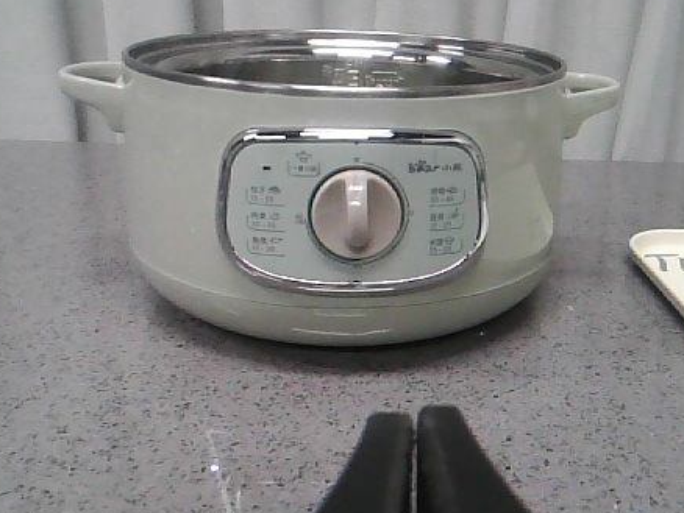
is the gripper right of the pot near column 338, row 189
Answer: Yes.
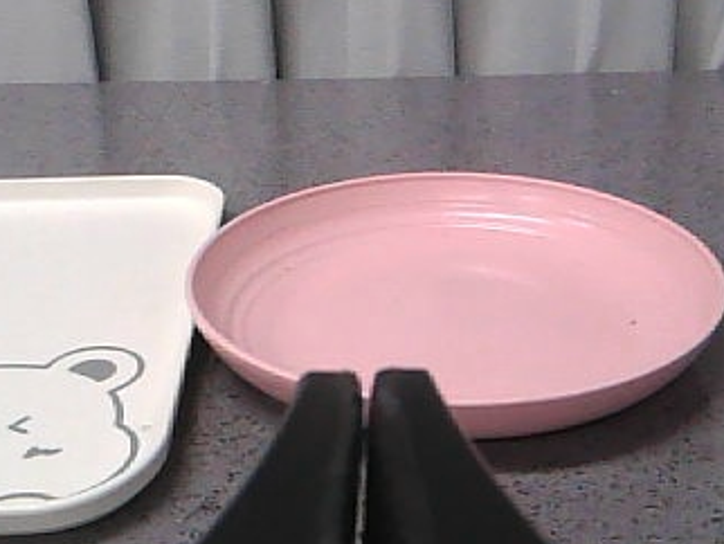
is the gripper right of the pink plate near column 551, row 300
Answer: No.
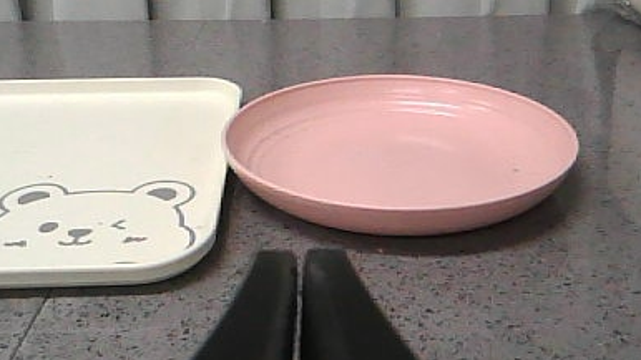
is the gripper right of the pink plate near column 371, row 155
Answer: No.
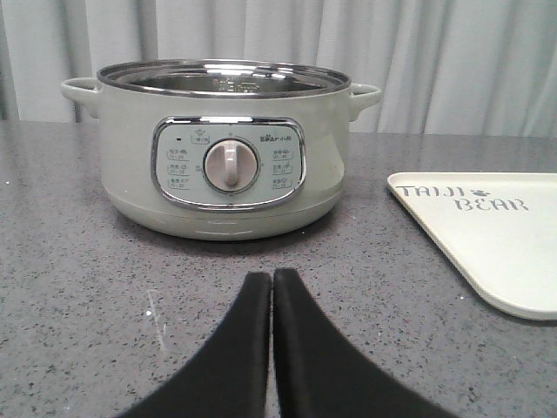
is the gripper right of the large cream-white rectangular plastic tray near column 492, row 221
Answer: No.
